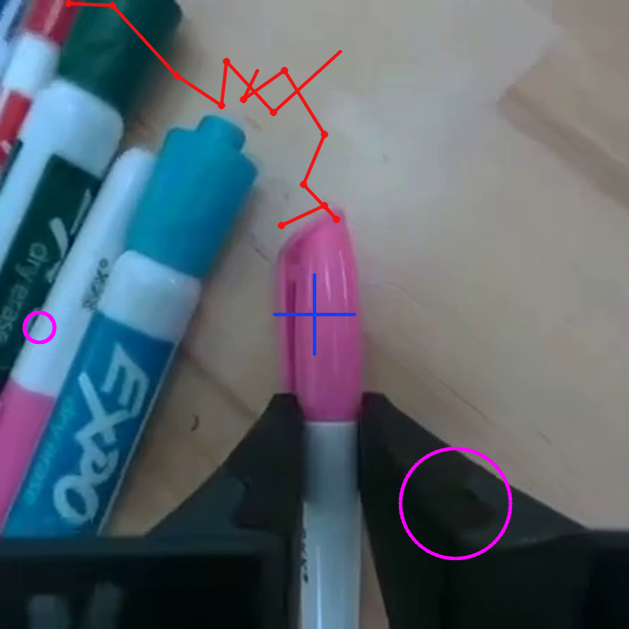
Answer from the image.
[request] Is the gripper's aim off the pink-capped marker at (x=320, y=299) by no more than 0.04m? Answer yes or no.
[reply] Yes
